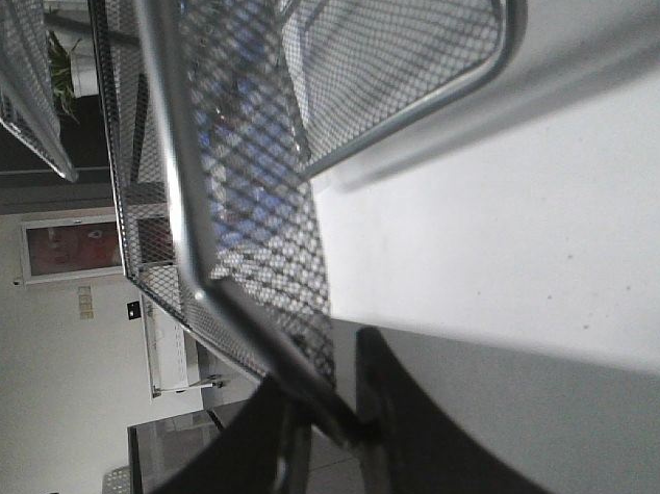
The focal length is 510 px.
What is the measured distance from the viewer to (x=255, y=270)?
100 mm

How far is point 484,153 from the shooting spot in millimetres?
188

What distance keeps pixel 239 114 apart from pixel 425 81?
12.8cm

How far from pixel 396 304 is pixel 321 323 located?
0.525 feet

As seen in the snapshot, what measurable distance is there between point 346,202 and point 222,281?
22.4 centimetres

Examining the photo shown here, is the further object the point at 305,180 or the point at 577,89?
the point at 577,89

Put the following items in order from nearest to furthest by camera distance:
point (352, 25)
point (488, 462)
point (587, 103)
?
point (488, 462), point (587, 103), point (352, 25)

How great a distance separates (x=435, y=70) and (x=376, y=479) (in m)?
0.163

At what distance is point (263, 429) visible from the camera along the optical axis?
3.03 inches

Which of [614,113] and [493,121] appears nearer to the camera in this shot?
[614,113]

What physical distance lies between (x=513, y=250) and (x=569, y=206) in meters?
0.029

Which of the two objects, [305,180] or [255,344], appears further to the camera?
[305,180]

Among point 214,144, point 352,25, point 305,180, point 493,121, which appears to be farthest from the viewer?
point 352,25

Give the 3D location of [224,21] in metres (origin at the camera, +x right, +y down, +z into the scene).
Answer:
(-0.023, -0.049, 0.110)

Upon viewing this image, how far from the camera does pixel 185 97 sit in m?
0.076

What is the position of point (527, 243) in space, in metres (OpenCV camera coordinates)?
(0.068, -0.001, 0.177)

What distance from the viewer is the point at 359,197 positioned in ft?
0.924

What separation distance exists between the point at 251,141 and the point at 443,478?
72mm

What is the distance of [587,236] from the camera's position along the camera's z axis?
0.155 meters

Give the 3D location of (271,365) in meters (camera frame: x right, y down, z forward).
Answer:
(-0.009, 0.019, 0.081)

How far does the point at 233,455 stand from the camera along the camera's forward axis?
2.77 inches

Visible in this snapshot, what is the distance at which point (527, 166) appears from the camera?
0.563 ft

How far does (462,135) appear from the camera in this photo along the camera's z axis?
19.7 centimetres
